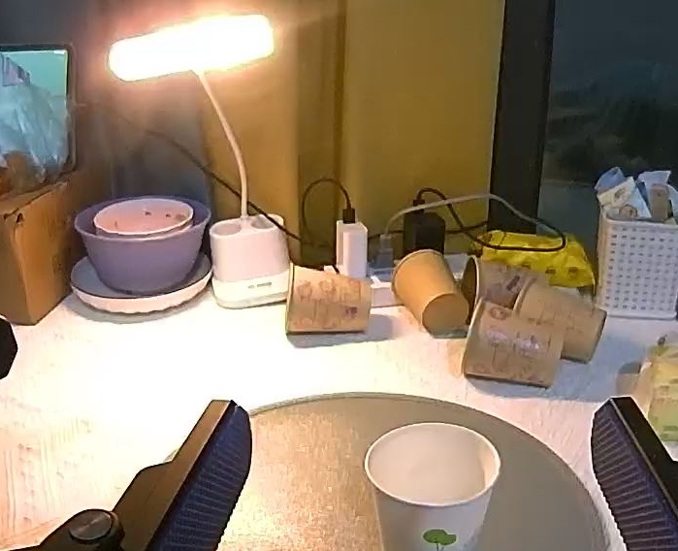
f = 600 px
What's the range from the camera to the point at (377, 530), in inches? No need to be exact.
That's 14 inches.

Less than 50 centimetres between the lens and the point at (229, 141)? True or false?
False.

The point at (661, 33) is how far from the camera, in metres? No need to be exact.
0.66 metres or so.

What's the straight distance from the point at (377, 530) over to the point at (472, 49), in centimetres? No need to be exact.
approx 50 centimetres

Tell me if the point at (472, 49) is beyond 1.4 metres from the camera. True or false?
False.

